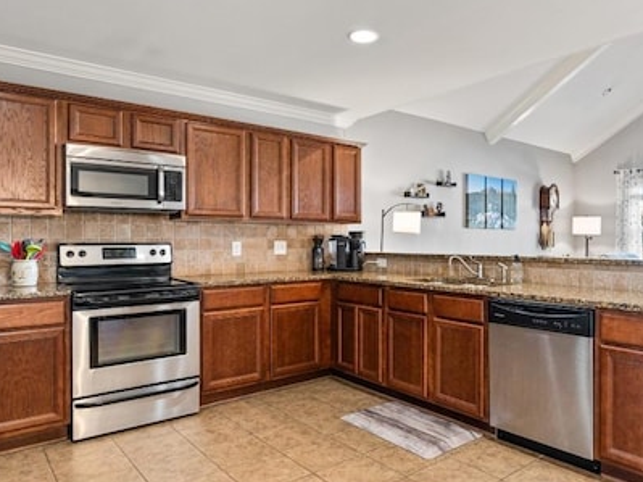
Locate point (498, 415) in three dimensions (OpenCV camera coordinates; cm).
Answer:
(105, 102, 286)

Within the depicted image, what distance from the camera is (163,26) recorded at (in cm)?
296

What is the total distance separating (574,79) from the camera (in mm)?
6000

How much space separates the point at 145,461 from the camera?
2.82 m

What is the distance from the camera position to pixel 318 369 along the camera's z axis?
4200 millimetres

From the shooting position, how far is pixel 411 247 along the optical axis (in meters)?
5.70

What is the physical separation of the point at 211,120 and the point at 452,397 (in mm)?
2669

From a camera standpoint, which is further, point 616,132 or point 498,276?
point 616,132

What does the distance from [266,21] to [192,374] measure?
91.4 inches

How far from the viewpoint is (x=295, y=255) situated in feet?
15.6

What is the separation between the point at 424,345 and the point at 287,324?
1160mm

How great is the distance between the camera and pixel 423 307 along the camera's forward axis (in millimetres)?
3346

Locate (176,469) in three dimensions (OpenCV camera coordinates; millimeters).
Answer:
(-742, 1192, 2706)

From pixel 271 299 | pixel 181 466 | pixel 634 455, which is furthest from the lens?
pixel 271 299

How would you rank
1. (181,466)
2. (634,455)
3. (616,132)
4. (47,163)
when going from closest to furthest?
(634,455)
(181,466)
(47,163)
(616,132)

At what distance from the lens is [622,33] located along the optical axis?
2.74 meters

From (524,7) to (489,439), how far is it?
2440 mm

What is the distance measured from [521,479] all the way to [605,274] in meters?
1.27

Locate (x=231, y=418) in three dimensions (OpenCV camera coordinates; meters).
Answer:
(-0.59, 1.18, 3.43)

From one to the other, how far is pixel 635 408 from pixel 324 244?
306cm

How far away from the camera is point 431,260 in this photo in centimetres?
402

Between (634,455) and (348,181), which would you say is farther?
(348,181)

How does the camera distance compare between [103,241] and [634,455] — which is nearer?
[634,455]
